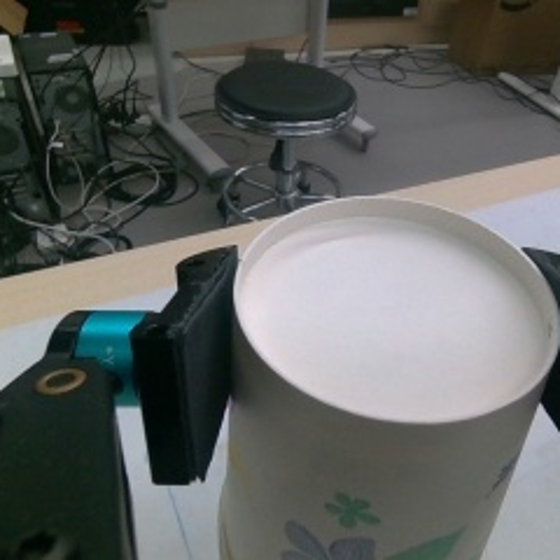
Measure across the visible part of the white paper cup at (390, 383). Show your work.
Actual size ≈ 5.0 cm
Endpoints: (234, 373), (539, 394)
Apparent size = sqrt((539 - 234)^2 + (394 - 373)^2) = 306 px
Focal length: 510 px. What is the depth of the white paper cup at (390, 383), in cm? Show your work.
Distance = focal length * actual size / apparent size = 510 * 5.0 / 306 = 8.3 cm
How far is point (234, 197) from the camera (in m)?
1.466
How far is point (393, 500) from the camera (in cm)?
7.9
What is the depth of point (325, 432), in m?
0.076
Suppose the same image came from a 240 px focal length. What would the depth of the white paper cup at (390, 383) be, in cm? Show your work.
Distance = focal length * actual size / apparent size = 240 * 5.0 / 306 = 3.9 cm
